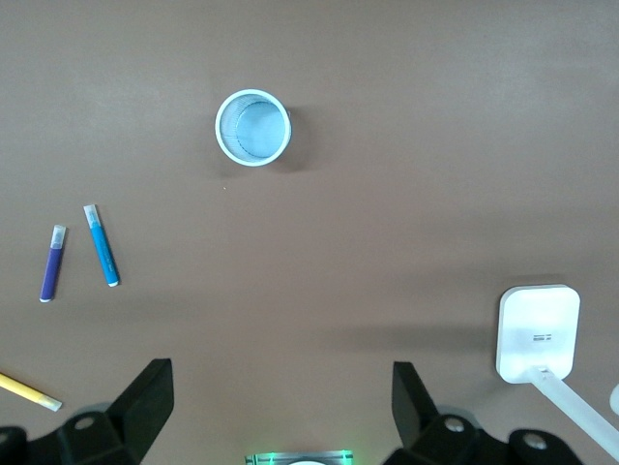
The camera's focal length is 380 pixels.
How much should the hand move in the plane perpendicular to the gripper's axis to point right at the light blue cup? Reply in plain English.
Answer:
Shift it 2.7 inches left and 6.9 inches up.
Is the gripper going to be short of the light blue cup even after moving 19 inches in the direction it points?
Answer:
No
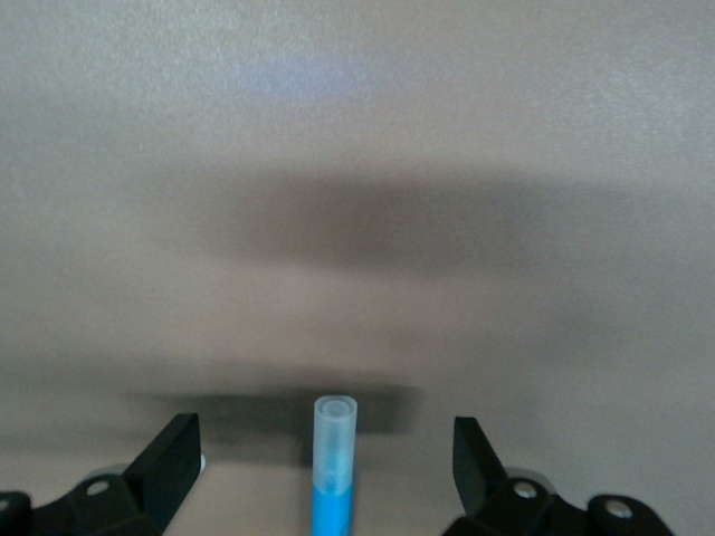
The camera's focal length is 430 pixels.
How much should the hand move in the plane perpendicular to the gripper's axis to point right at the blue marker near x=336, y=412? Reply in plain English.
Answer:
Shift it 0.1 inches right and 0.3 inches up.
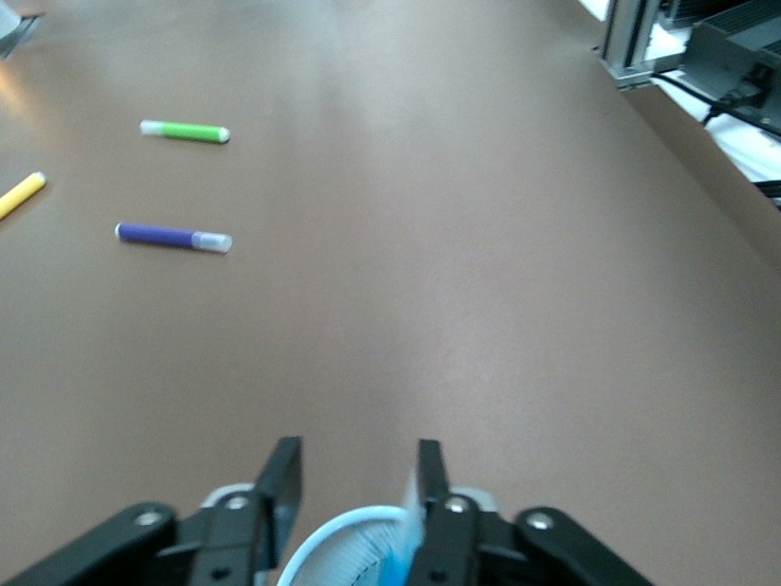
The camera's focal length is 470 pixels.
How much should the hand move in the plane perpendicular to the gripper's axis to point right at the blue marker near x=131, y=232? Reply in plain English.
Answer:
Shift it 9.9 inches left and 3.4 inches up.
